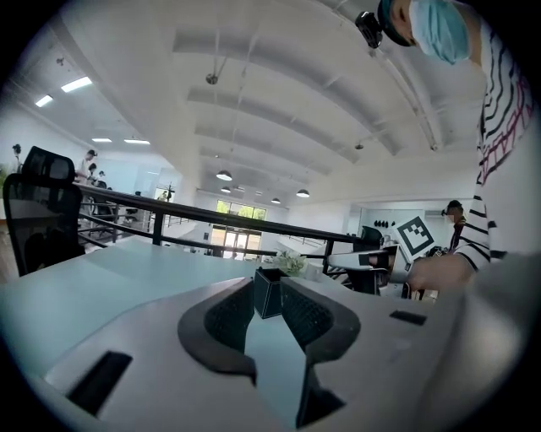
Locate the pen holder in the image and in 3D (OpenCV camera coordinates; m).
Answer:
(269,292), at (-0.004, 0.201, 0.306)

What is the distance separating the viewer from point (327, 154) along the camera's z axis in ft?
14.581

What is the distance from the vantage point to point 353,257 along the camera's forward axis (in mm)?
202

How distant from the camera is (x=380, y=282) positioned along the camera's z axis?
186 millimetres

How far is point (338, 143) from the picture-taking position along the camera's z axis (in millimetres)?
3652

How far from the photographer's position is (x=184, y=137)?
3353mm

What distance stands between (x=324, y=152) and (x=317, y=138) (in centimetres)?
87.8

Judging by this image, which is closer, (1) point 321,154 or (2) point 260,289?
(2) point 260,289

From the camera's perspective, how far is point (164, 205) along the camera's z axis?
0.676 meters

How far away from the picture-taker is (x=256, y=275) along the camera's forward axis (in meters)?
0.364

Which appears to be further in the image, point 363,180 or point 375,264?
point 363,180

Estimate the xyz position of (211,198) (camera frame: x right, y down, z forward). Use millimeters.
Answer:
(-3275, -979, 6689)

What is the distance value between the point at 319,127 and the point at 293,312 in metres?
4.435

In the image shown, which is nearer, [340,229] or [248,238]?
[340,229]

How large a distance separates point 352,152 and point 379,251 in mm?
5168

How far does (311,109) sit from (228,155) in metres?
3.903

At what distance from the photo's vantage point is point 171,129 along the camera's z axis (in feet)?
8.219

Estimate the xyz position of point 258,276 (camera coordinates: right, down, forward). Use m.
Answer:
(-0.037, 0.179, 0.356)
